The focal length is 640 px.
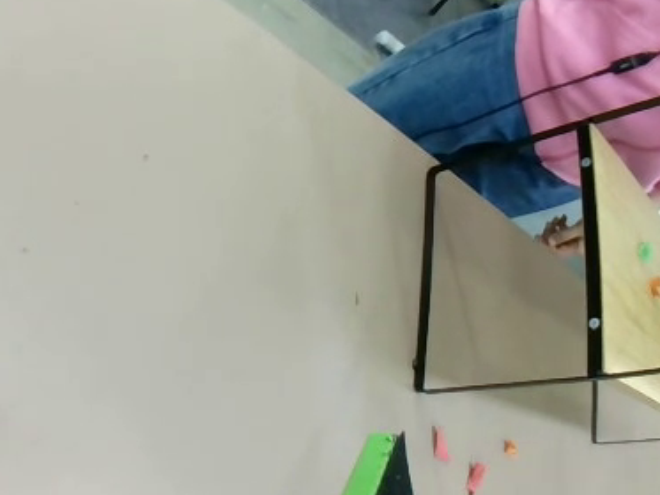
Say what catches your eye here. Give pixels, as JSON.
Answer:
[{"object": "shelf", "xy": [623, 296]}]

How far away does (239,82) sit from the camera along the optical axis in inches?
19.46

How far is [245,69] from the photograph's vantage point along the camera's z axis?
504mm

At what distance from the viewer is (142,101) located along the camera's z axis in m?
0.42

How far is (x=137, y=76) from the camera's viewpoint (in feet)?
1.40

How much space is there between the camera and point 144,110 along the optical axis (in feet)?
1.39

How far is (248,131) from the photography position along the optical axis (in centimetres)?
48.9

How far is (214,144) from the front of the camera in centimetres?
46.2
